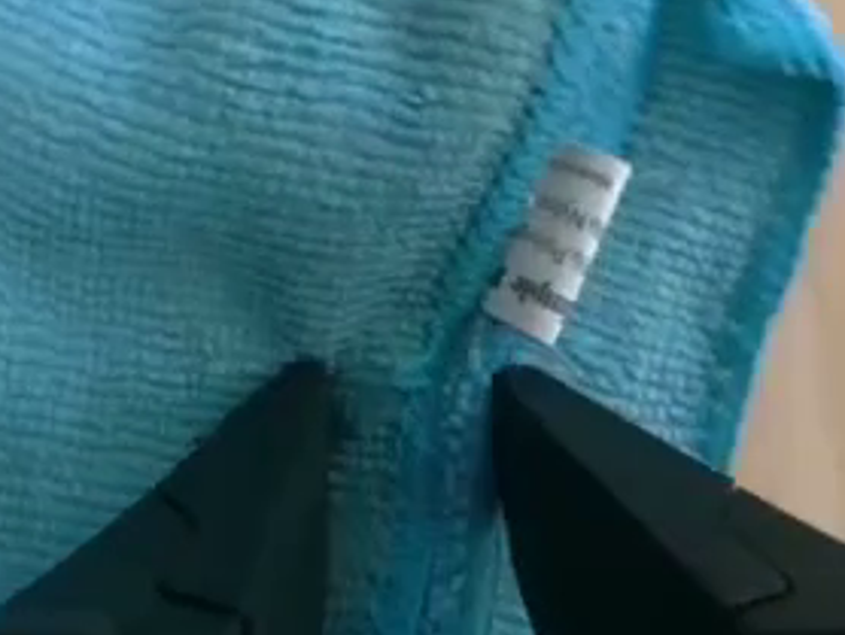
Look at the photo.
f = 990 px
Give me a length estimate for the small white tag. It's 0.020 m long.
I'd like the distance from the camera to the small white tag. It's 0.102 m away.
